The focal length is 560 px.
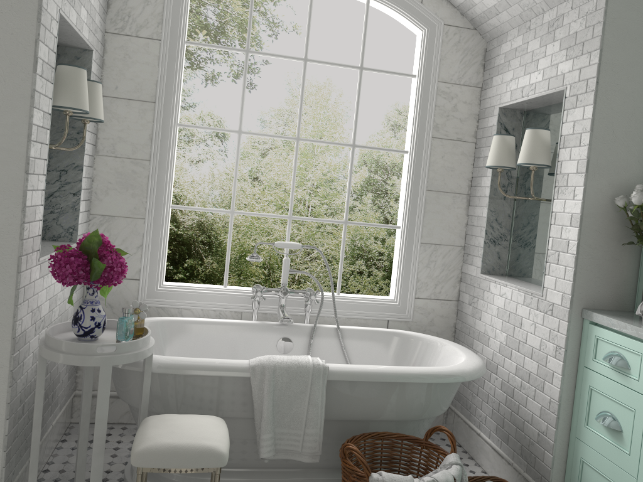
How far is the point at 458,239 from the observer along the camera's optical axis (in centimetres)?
390

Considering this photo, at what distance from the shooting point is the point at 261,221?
28.6ft

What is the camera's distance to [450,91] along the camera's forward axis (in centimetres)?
383

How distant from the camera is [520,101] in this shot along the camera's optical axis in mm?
3356

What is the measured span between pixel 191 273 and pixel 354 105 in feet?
12.1

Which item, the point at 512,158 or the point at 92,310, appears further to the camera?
the point at 512,158

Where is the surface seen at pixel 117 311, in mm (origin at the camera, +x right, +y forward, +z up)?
(-1281, 3488, -590)

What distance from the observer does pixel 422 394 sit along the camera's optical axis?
2802 millimetres

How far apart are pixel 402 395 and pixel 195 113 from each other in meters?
6.61

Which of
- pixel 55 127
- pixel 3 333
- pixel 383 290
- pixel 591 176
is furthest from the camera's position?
pixel 383 290

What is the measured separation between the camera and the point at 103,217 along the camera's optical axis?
135 inches

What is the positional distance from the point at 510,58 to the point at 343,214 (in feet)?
18.4

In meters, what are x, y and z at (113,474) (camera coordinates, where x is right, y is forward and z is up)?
(-1.09, 2.93, -1.35)

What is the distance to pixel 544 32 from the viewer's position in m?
3.16

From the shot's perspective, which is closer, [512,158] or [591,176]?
[591,176]

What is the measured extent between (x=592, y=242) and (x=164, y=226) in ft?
8.03

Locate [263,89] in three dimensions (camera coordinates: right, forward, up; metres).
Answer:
(-0.90, 8.62, 1.99)

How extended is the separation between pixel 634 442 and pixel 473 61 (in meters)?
2.53

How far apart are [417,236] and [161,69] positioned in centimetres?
199

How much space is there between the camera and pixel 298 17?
8.66m

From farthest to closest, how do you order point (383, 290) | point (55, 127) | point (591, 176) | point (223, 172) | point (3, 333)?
point (383, 290)
point (223, 172)
point (55, 127)
point (591, 176)
point (3, 333)

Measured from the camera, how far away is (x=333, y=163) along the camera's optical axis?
8.89m
